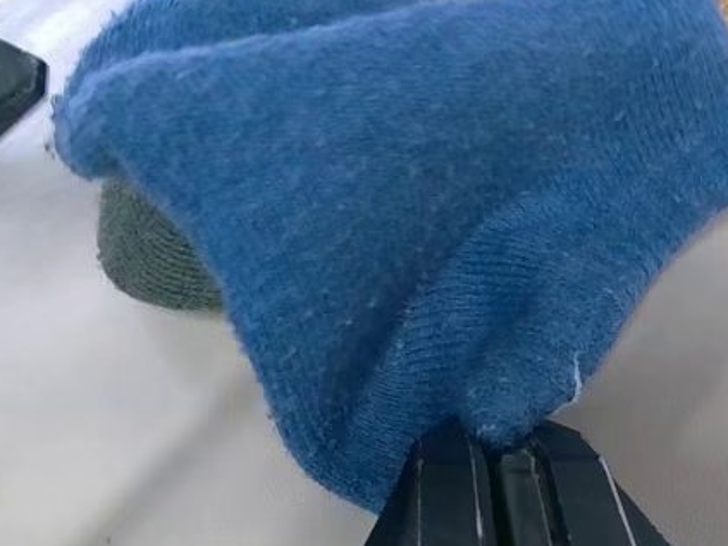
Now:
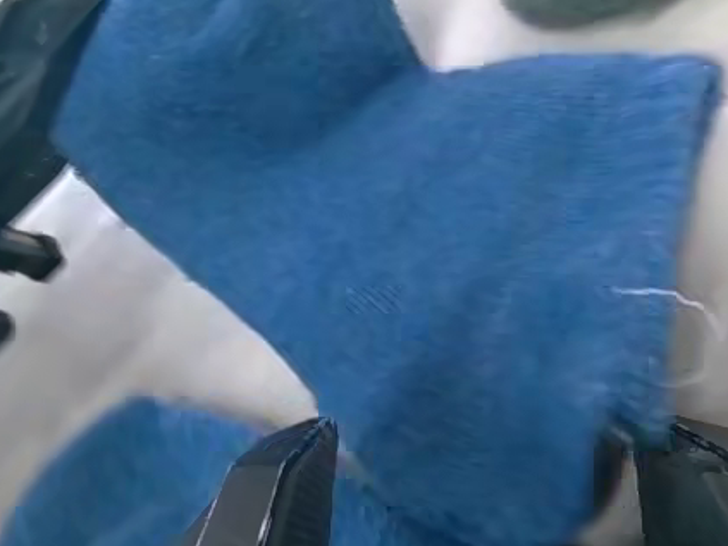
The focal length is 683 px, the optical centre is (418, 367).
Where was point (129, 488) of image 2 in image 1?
out of view
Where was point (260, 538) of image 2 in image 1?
on the gripper
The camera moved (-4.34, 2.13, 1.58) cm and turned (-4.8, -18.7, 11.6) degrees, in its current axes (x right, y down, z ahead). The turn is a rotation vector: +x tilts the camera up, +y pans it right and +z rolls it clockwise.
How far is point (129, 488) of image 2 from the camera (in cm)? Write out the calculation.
Same point in image 1: out of view, so can't triangulate
Estimated depth ≈ 15.3 cm
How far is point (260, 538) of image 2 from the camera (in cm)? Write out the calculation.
Same point in image 1: it moves with the camera, so can't triangulate
Estimated depth ≈ 6.8 cm
